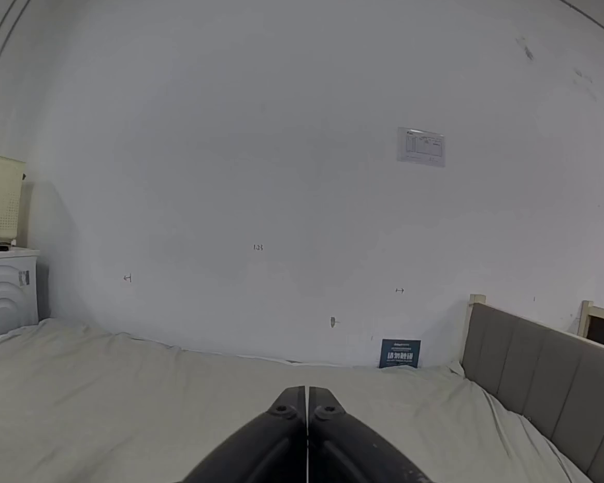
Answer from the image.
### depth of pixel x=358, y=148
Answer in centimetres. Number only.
119.5

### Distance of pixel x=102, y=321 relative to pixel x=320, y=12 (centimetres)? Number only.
189.4

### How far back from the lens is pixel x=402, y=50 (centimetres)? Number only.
118.8

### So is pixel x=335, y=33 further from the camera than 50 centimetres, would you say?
Yes

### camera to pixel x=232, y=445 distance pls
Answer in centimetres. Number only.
6.4

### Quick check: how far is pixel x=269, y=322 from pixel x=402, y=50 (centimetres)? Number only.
141.0

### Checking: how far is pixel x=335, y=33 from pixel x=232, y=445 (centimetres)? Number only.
157.1

